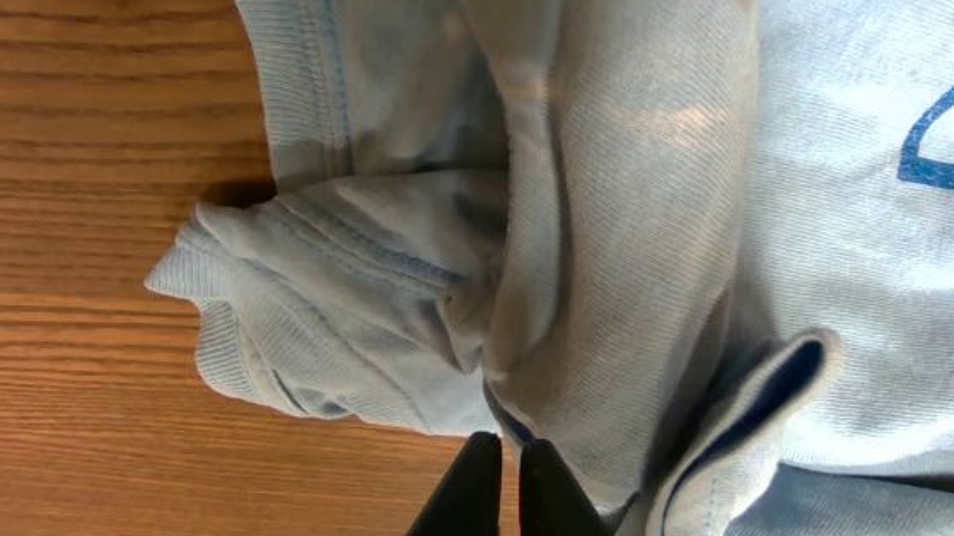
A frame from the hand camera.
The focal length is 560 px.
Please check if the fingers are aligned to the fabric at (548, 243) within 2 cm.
no
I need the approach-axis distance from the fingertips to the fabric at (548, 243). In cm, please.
~1.9 cm
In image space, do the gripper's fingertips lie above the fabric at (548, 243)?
no
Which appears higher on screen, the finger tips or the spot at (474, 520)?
the finger tips
